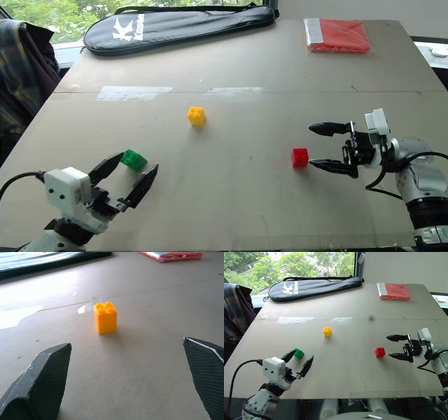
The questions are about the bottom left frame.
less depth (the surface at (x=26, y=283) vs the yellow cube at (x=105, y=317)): the yellow cube at (x=105, y=317)
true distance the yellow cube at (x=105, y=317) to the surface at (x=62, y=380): 15.7 cm
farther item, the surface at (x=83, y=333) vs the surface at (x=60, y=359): the surface at (x=83, y=333)
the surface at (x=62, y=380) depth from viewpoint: 8.5 cm
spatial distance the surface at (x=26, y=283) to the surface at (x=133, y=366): 38.5 cm
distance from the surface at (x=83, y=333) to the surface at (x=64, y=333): 3.1 cm
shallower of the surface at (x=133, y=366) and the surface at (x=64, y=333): the surface at (x=133, y=366)
